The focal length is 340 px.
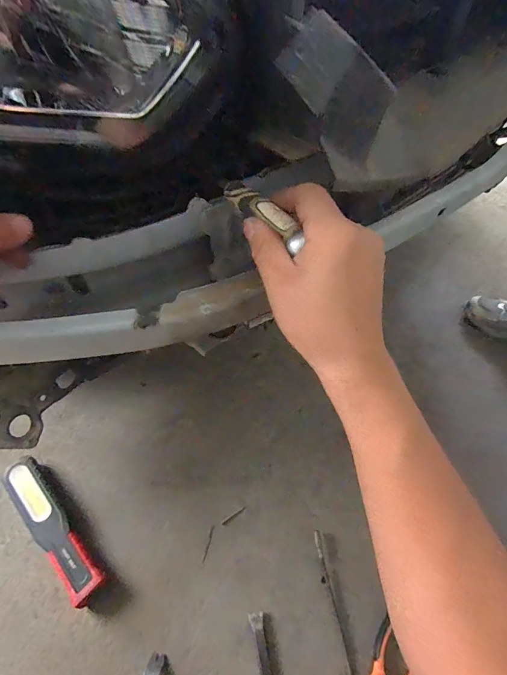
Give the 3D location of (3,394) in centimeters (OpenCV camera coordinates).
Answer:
(-42.8, 9.9, 58.2)

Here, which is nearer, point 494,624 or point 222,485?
point 494,624

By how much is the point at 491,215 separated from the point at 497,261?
27.8 cm

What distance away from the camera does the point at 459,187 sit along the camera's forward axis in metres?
0.389

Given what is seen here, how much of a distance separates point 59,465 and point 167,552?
0.893 ft

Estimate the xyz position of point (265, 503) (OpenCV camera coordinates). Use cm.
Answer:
(2.2, 30.9, 63.3)

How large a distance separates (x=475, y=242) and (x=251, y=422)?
99.6 cm

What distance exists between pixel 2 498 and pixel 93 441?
0.181 m

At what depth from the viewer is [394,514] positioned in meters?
0.196

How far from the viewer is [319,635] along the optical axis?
523 mm

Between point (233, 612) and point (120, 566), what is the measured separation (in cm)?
20.4

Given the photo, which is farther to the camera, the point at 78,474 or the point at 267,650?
the point at 78,474

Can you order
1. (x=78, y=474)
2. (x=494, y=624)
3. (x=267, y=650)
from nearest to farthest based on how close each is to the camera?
(x=494, y=624)
(x=267, y=650)
(x=78, y=474)

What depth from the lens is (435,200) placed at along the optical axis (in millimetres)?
369

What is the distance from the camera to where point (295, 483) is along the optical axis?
0.642 m

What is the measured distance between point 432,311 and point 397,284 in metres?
0.123

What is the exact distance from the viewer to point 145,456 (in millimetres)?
691

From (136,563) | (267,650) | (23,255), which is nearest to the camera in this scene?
(23,255)

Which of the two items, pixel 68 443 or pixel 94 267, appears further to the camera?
pixel 68 443

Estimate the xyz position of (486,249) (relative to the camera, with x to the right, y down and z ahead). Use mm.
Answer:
(761, -286, 1107)

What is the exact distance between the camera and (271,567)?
570mm

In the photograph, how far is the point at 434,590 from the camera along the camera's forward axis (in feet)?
0.610

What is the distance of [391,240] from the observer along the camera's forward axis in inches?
14.15
